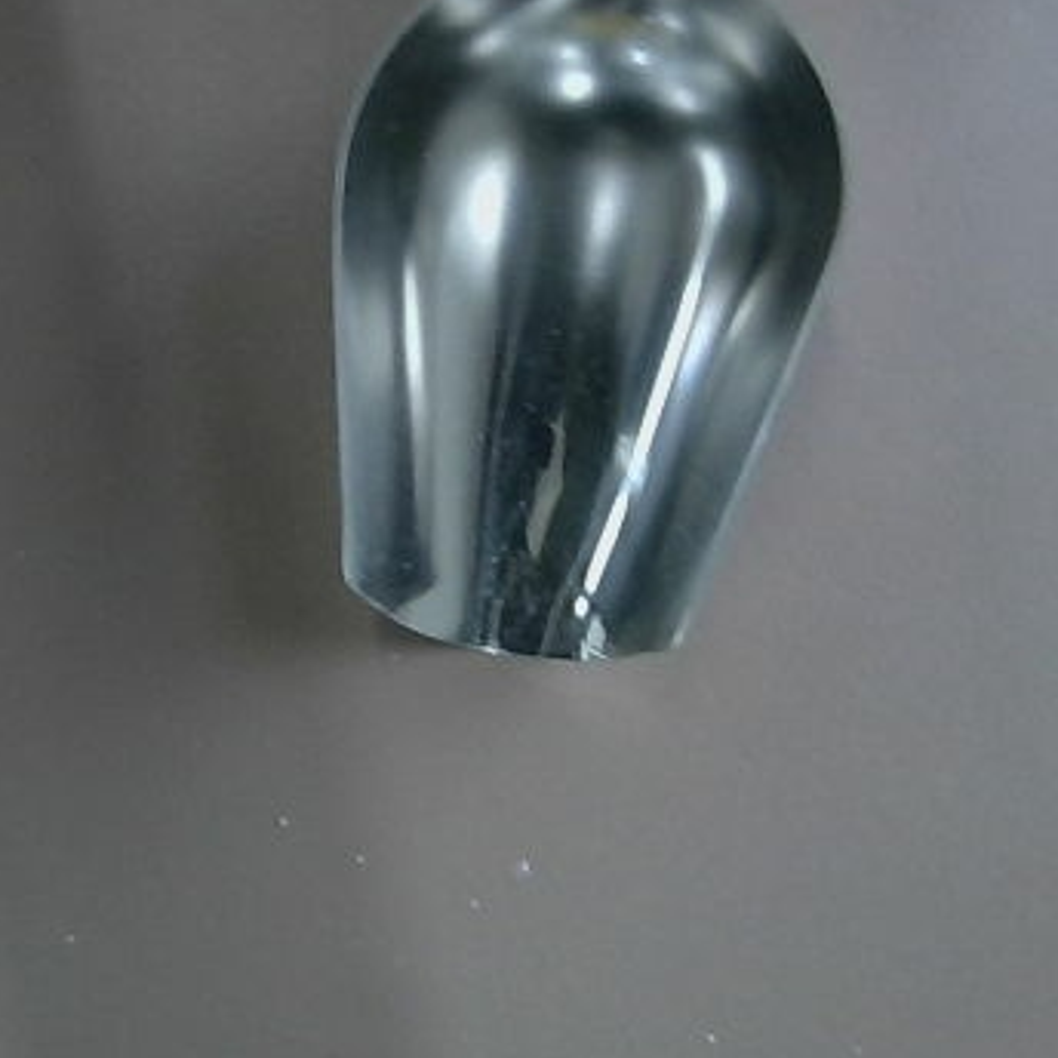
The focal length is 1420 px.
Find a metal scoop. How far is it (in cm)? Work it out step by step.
Pixel: (592, 179)
Endpoints: (346, 161), (838, 161)
Apparent size = 838 - 346 = 492 px
Real size ≈ 9.4 cm
Depth = focal length × real size / apparent size = 1420 × 9.4 / 492 = 27.1 cm
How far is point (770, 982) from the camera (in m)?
0.308
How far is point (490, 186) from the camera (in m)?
0.284
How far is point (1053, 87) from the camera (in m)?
0.308
